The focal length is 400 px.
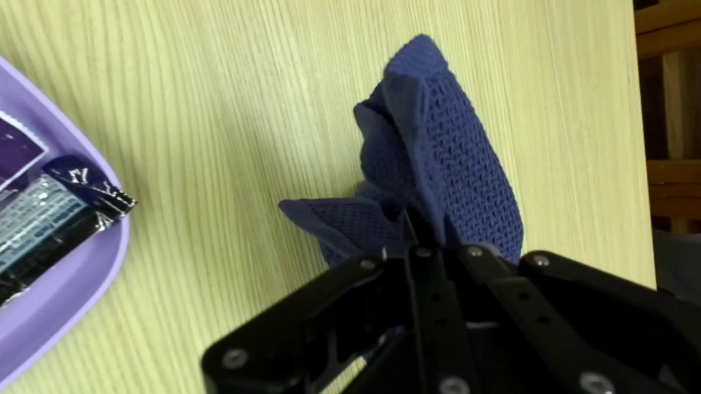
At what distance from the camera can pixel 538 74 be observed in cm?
44.1

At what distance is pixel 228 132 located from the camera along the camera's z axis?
0.895 ft

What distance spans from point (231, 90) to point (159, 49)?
48mm

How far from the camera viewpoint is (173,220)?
10.15 inches

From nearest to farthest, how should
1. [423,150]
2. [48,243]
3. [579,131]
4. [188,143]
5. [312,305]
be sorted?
[312,305] → [423,150] → [48,243] → [188,143] → [579,131]

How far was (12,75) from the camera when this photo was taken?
190 mm

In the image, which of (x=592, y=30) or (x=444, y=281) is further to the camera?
(x=592, y=30)

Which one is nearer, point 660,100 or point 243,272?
point 243,272

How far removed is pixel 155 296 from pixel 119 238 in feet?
0.181

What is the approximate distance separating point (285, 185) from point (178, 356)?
0.440ft

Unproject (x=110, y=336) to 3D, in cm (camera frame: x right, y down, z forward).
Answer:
(-14.8, 8.8, 24.3)

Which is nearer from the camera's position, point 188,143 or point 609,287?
point 609,287

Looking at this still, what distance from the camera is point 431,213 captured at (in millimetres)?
143

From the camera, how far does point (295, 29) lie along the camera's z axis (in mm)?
294

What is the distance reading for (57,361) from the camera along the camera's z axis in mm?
229

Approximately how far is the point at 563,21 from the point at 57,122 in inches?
19.45

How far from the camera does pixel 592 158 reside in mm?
503

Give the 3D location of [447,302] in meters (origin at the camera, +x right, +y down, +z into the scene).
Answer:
(0.022, 0.026, 0.094)

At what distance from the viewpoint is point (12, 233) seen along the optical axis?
0.191m

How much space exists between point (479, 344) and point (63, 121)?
21.7cm

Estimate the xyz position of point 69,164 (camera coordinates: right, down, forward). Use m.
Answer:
(-0.148, -0.015, 0.208)

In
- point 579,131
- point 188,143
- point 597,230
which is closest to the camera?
point 188,143

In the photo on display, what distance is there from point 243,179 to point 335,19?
0.472ft
